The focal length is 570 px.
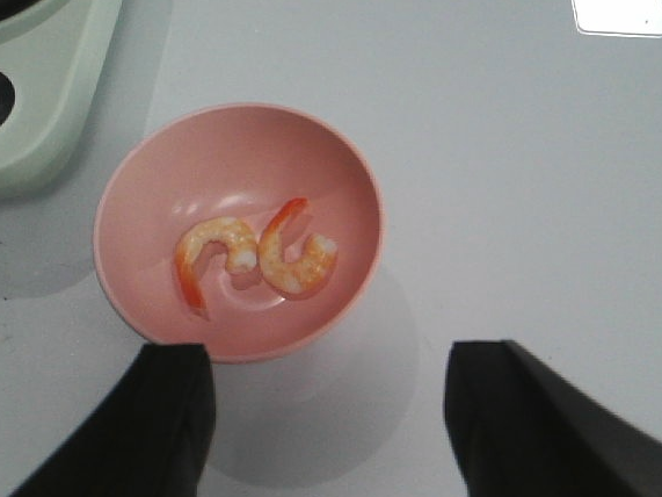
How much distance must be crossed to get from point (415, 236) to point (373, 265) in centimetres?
8.2

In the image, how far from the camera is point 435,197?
1.121 feet

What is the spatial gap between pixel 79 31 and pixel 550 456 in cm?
32.4

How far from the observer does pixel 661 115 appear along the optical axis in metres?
0.372

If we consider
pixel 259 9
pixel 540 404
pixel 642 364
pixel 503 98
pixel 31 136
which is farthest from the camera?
pixel 259 9

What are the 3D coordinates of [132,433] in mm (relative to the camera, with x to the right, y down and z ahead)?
(-31, 29, 90)

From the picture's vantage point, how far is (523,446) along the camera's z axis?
0.086 metres

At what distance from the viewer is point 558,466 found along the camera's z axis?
0.082 meters

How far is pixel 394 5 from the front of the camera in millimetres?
409

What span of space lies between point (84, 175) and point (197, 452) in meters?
0.281

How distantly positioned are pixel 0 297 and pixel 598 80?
390mm

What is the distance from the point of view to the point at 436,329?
0.309 meters

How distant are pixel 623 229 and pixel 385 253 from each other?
139 mm

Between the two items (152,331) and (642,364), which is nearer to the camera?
(152,331)

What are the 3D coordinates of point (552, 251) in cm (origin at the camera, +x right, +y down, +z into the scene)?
(12.6, 0.1, 33.0)

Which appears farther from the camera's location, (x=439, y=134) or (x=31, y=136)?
(x=439, y=134)

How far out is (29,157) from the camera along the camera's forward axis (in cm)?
28.3

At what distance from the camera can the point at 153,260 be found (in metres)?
0.294

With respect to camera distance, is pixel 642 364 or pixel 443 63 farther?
pixel 443 63

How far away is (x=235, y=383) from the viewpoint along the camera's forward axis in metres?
0.295

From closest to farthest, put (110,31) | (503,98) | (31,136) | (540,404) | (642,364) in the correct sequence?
(540,404), (31,136), (642,364), (110,31), (503,98)

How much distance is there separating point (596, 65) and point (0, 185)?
37.2 cm

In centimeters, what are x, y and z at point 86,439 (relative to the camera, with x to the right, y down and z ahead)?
(-3.8, 2.9, 8.8)
